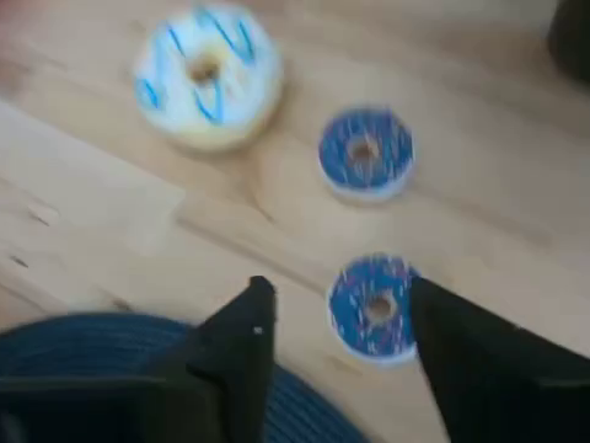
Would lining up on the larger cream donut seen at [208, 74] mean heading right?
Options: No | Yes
No
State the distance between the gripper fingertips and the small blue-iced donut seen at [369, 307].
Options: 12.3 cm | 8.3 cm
8.3 cm
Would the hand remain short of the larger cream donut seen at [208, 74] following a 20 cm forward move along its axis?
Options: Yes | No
No
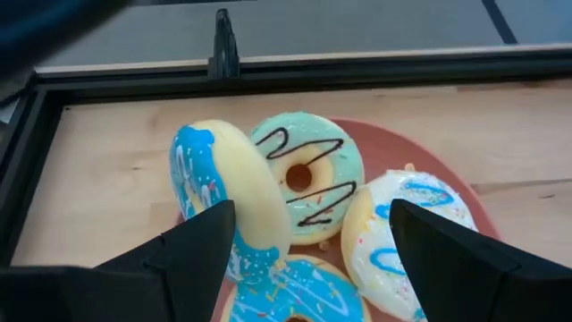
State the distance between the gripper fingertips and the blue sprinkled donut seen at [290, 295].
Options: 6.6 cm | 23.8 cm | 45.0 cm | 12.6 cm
6.6 cm
